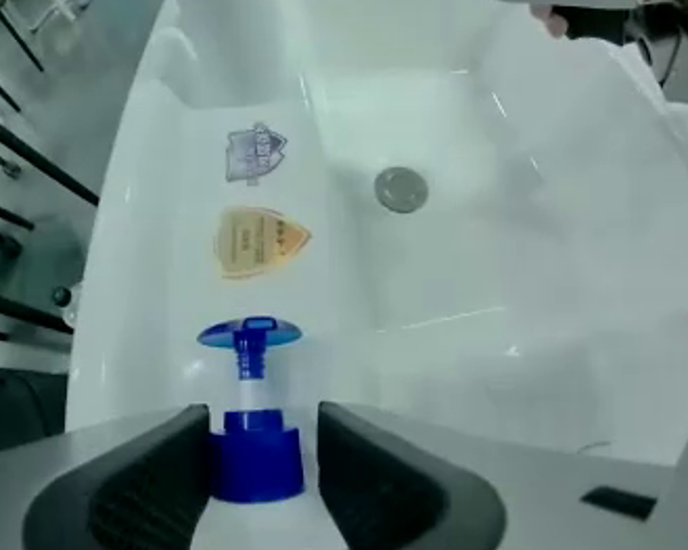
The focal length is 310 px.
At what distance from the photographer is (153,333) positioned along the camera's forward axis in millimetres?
116

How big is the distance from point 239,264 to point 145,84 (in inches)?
5.23

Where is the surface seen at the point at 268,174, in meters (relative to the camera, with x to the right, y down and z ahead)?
(-0.038, -0.053, 0.157)

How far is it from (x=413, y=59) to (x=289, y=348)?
0.390 meters

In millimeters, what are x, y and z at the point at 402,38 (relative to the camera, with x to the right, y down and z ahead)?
(83, -274, 326)

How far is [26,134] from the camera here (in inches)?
31.18

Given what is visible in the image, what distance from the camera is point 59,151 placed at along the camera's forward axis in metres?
0.771

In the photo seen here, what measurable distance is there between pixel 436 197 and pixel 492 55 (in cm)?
21.5

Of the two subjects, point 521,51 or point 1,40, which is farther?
point 1,40

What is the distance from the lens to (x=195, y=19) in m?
0.121

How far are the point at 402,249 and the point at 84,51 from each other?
183.2 cm

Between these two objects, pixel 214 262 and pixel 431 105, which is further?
pixel 431 105

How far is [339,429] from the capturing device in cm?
8.8

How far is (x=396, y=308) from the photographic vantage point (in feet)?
0.936

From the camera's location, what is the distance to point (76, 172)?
748 millimetres

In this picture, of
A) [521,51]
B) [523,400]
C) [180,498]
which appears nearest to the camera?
[180,498]

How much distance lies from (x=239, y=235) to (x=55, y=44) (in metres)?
2.186

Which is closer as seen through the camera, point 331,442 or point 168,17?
point 331,442

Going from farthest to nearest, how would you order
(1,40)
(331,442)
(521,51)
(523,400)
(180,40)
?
1. (1,40)
2. (521,51)
3. (523,400)
4. (180,40)
5. (331,442)

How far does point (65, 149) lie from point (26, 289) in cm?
54.3

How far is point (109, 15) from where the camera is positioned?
112.3 centimetres

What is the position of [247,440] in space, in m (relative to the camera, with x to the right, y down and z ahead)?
(-0.028, 0.052, 0.090)

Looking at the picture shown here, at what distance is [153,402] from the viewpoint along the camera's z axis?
0.350 feet
